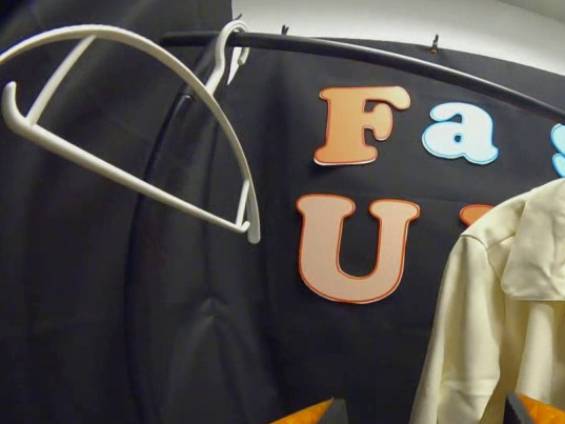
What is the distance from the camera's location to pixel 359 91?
40.44 inches

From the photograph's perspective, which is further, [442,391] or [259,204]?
[259,204]

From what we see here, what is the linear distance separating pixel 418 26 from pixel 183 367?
1.966m

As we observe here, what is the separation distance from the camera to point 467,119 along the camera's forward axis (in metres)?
0.897

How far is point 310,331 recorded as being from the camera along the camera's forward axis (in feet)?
2.805

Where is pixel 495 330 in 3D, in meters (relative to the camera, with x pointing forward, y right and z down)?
(0.296, 0.228, 0.153)

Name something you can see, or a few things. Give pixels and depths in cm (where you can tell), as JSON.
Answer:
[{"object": "bare white hanger", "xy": [121, 119]}, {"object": "black rail", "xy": [427, 71], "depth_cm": 29.0}, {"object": "cream button-up shirt", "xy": [552, 350], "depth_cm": 24.4}]

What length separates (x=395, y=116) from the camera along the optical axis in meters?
0.963

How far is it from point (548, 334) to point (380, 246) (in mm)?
595

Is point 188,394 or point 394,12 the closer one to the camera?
point 188,394

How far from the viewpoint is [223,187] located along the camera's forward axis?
1.021m

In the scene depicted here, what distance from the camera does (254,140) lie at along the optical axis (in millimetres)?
1066

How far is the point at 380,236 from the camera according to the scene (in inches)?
33.47

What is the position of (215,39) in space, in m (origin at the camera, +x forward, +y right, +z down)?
(0.280, -0.083, -0.180)

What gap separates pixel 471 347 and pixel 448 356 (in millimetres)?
31

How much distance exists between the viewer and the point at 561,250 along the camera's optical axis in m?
0.260

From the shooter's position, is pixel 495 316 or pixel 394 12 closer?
pixel 495 316

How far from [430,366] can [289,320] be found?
1.979 feet
